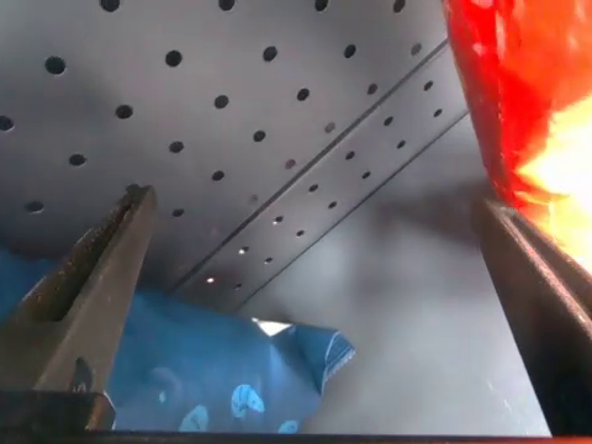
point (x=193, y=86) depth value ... 5.5 in
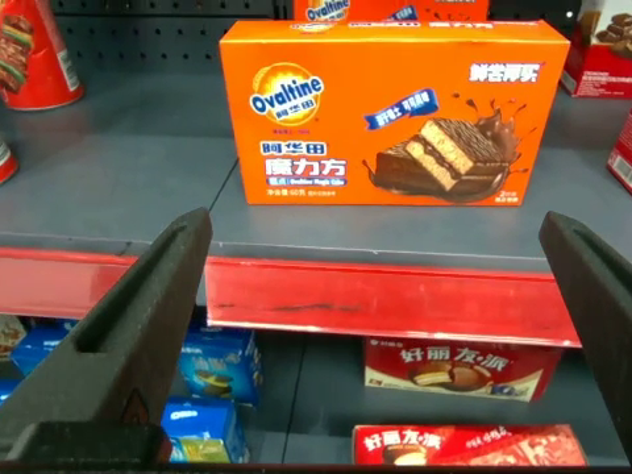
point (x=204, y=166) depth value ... 13.3 in
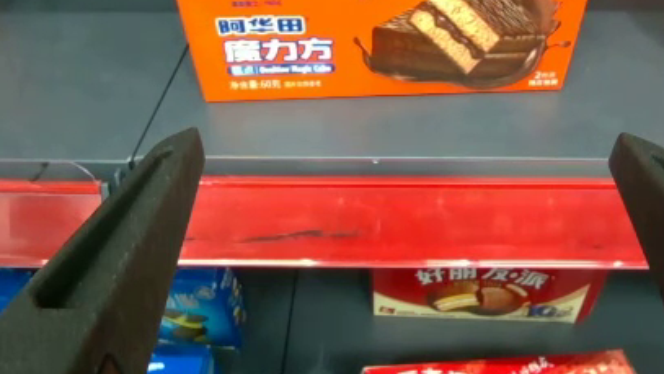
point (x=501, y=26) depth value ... 9.1 in
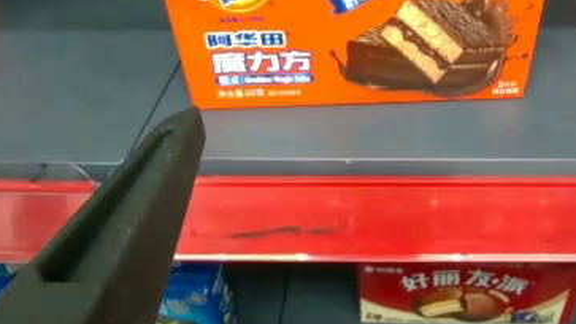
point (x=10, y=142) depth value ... 11.3 in
